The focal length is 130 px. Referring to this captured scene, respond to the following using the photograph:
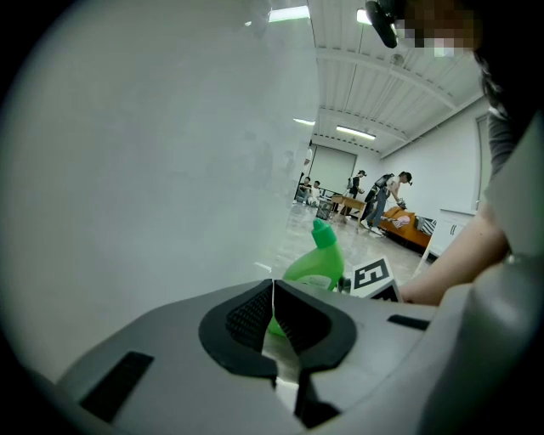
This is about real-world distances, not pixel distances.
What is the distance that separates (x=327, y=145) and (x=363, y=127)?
5.677 ft

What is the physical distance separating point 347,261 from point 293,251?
33.4 centimetres

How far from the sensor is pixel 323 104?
2.72 m

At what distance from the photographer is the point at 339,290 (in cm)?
19.0

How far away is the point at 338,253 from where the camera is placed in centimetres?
16.8

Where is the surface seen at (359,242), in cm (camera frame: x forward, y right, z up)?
(113.6, 87.8, -25.3)

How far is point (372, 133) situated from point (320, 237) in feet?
16.53

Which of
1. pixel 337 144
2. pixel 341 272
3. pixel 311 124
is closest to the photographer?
pixel 341 272

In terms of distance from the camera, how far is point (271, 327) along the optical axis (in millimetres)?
209

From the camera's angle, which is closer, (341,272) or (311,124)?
(341,272)

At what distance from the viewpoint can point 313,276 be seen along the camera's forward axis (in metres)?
0.17

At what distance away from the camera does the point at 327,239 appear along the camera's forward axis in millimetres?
167

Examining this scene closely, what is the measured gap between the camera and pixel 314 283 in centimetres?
17.1

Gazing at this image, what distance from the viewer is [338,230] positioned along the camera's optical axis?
55.58 inches

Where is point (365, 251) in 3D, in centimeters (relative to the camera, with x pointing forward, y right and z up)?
(89.6, 77.0, -28.3)

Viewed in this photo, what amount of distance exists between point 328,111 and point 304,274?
4444 millimetres

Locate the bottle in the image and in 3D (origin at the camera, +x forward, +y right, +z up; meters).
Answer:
(316, 266), at (0.172, 0.064, -0.070)
